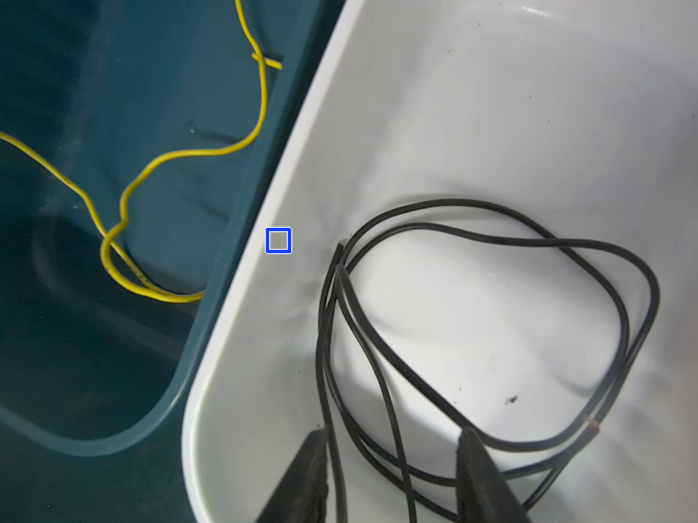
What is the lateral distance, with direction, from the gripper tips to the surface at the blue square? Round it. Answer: 0.04 meters to the left
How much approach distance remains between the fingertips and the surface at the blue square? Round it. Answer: 0.05 meters
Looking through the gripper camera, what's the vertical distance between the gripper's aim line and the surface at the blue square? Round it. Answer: 0.03 meters up
